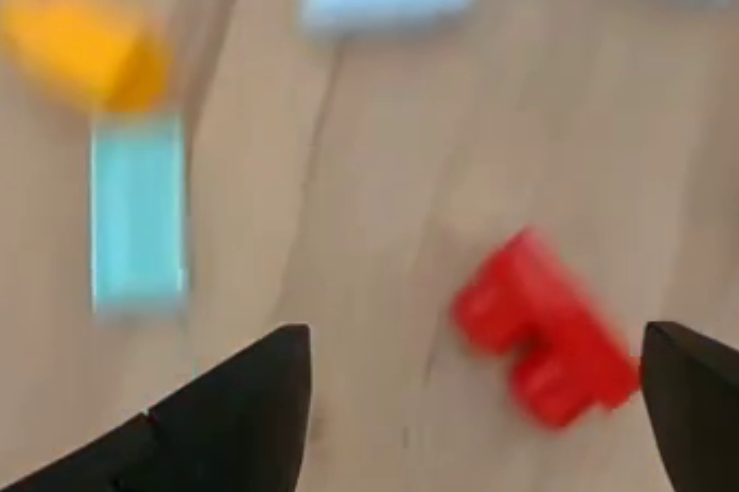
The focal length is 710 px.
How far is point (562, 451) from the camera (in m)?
0.244
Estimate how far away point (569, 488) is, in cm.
24.1
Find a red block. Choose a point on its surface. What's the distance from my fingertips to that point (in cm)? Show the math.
Where the fingertips would meet: at (474, 350), depth ≈ 10.9 cm
Red block: at (545, 353), depth ≈ 23.4 cm
Forward = object depth - fingertip depth = 23.4 - 10.9 = 12.5 cm
Right of the fingertips ≈ 3.6 cm
Down from the fingertips ≈ 2.2 cm
Distance = √(forward² + right² + down²) = √(12.5² + 3.6² + 2.2²) = 13.2 cm
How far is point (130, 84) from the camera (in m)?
0.249
